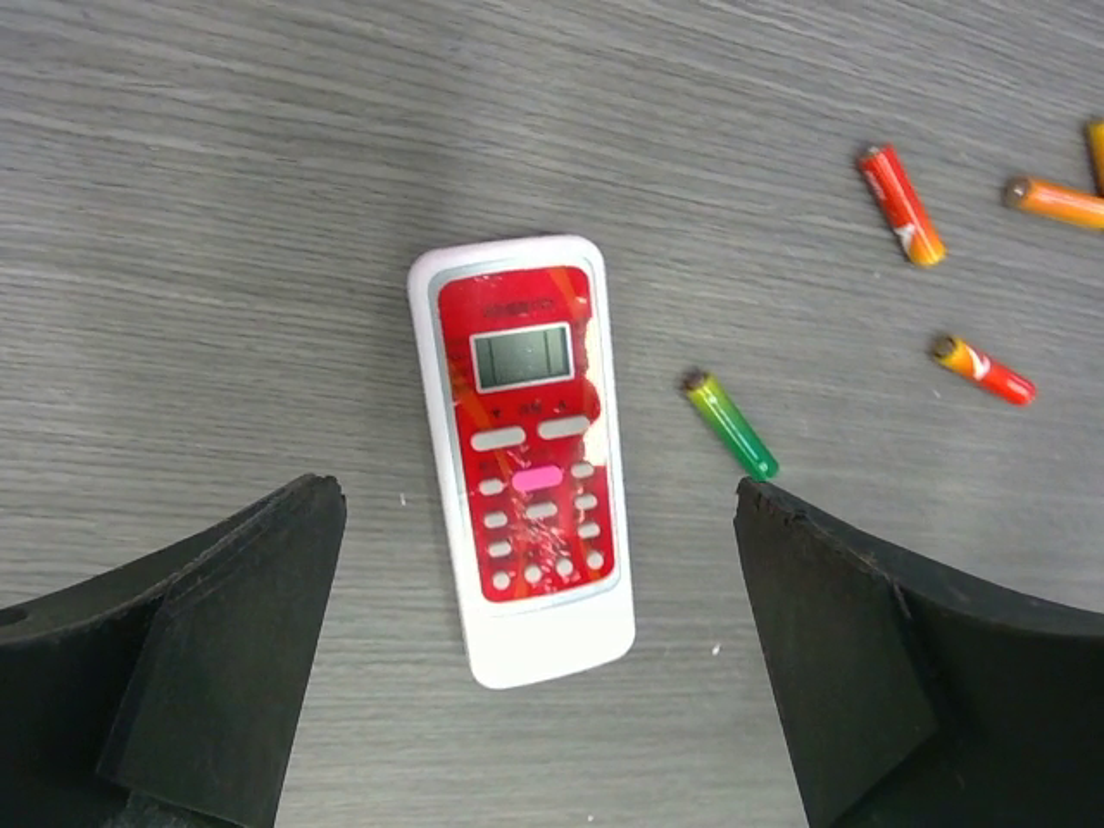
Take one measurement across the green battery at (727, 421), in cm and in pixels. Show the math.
True size: about 4.5 cm
Edge pixels: (687, 371), (771, 476)
Apparent size = sqrt((771 - 687)^2 + (476 - 371)^2) = 134 px
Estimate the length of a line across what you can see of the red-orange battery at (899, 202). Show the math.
True size: about 4.3 cm
Edge pixels: (871, 149), (931, 264)
Apparent size = sqrt((931 - 871)^2 + (264 - 149)^2) = 130 px
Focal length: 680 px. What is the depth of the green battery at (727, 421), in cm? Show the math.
Depth = focal length * true size / apparent size = 680 * 4.5 / 134 = 22.8 cm
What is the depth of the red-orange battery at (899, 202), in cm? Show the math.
Depth = focal length * true size / apparent size = 680 * 4.3 / 130 = 22.5 cm
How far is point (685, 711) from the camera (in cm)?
24.6
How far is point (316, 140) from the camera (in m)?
0.17
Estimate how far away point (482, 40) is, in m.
0.18
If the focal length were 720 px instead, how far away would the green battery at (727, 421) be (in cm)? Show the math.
Depth = focal length * true size / apparent size = 720 * 4.5 / 134 = 24.2 cm
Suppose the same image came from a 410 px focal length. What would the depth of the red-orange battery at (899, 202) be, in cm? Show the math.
Depth = focal length * true size / apparent size = 410 * 4.3 / 130 = 13.6 cm
